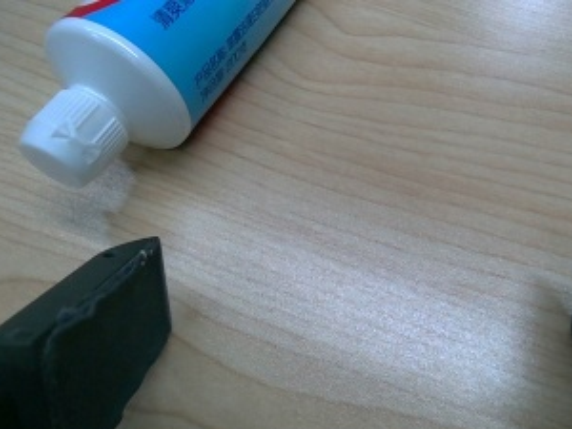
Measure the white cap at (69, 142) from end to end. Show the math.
True span ≈ 2.1 cm
Endpoints: (43, 169), (109, 103)
Span in the image = sqrt((109 - 43)^2 + (169 - 103)^2) = 93 px
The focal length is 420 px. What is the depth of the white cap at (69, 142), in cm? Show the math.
Distance = focal length * true span / span in the image = 420 * 2.1 / 93 = 9.5 cm
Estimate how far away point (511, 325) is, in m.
0.10
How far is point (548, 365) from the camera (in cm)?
9.5
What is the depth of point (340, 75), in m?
0.13
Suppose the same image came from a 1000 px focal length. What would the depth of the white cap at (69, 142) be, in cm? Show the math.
Distance = focal length * true span / span in the image = 1000 * 2.1 / 93 = 22.6 cm
